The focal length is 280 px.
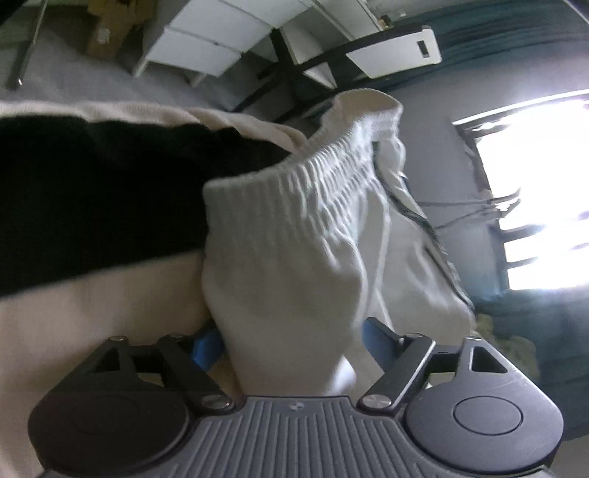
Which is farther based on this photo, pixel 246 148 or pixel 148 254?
pixel 246 148

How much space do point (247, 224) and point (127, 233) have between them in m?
0.059

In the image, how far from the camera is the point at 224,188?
11.7 centimetres

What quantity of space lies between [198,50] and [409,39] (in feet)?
2.581

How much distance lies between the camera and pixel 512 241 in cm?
136.2

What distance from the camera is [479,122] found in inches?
51.29

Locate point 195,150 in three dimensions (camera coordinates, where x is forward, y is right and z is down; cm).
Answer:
(14.5, -6.1, -6.2)

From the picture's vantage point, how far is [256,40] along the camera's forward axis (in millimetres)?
798

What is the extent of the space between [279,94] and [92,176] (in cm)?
165.3

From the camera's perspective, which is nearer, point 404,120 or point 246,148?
point 246,148

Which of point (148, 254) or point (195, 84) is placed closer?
point (148, 254)

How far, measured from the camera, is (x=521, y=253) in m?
1.331

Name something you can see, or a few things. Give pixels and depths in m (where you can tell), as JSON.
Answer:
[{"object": "black-legged table", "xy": [291, 74], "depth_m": 0.930}, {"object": "bright window", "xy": [545, 191]}, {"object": "ribbed elastic waistband", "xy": [295, 235]}]

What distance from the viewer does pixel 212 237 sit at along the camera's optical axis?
0.134 m

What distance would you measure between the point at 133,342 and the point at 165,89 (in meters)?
1.109

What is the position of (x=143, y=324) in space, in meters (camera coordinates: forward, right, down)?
(0.112, -0.074, 0.033)

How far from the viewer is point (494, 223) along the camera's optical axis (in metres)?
1.352

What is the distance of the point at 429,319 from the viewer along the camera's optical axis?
0.273 meters
